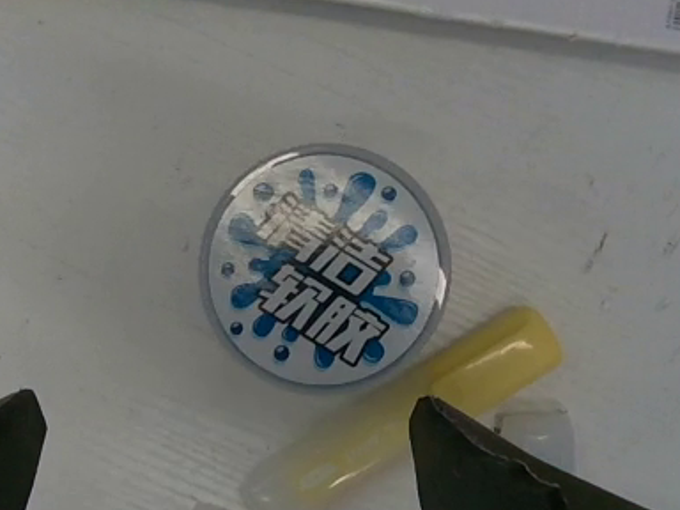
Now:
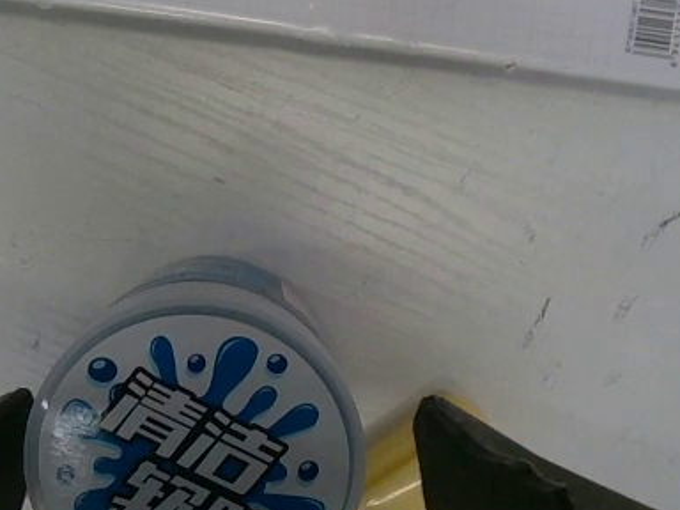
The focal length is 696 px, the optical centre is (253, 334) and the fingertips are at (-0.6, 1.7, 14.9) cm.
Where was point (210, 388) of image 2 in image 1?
[339, 210]
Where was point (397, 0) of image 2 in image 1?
out of view
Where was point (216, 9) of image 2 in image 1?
out of view
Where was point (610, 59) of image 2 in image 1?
[653, 32]
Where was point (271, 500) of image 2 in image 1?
[378, 300]
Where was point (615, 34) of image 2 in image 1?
[657, 14]
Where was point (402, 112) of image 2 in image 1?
[486, 77]
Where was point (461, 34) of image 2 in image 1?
[534, 13]
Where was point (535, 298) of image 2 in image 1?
[594, 233]
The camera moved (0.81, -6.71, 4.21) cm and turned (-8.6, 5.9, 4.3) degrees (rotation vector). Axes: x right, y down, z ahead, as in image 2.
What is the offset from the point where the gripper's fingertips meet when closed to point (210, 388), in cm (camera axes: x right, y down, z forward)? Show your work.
Match in image 1: (339, 210)
Lens distortion: small
With the camera's turn undone = (339, 210) rotated by (8.6, -5.9, -4.3) degrees = (255, 96)
Shift in y = 96 − 388 = -292 px
Pixels from centre = 96 − 334 = -238 px
Depth = (focal length × move down − pixels from centre × move ahead) ÷ shift = (696 × (-6.71) − (-238) × 4.21) ÷ (-292) = (-4670.16 − (-1001.98)) ÷ (-292) = -3668.18 ÷ (-292) = 12.6 cm
Right of the camera = (x − centre x) × depth ÷ focal length = (210 − 253) × 12.6 ÷ 696 = -0.8 cm
Down from the camera = (y − centre y) × depth ÷ focal length = (388 − 334) × 12.6 ÷ 696 = 1.0 cm
Offset = (right, down, depth) − fingertips = (-0.8, 1.0, 12.6) − (-0.6, 1.7, 14.9) = (-0.2, -0.7, -2.3) cm
Between the fingers? no
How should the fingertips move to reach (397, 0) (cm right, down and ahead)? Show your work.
Match in image 1: out of view, so can't triangulate
Depth by eye ≈ 16.4 cm
Right of the camera = (x − centre x) × depth ÷ focal length = (397 − 253) × 16.4 ÷ 696 = 3.4 cm
Down from the camera = (y − centre y) × depth ÷ focal length = (0 − 334) × 16.4 ÷ 696 = -7.9 cm
Offset = (right, down, depth) − fingertips = (3.4, -7.9, 16.4) − (-0.6, 1.7, 14.9) = (4.0, -9.6, 1.5) cm
Between the fingers? no
